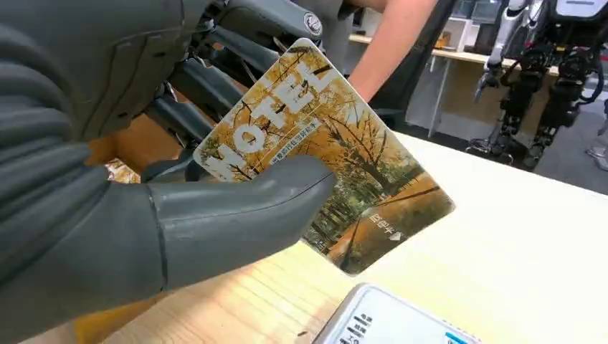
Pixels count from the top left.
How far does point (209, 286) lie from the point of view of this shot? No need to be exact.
Somewhere near 22 cm.
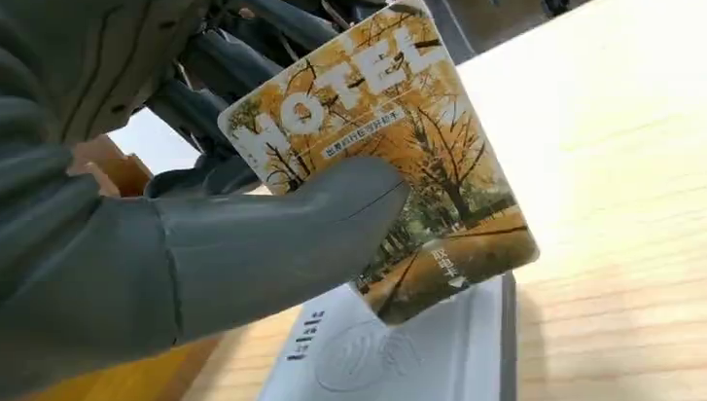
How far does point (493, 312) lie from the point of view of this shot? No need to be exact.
Somewhere near 13 cm.
